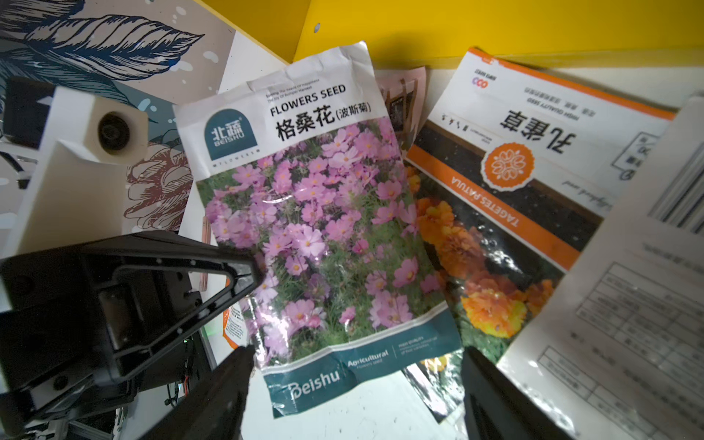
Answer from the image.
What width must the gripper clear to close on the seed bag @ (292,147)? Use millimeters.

around 92 millimeters

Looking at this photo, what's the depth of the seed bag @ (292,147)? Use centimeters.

around 13.5 centimeters

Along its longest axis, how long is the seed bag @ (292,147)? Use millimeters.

around 167 millimeters

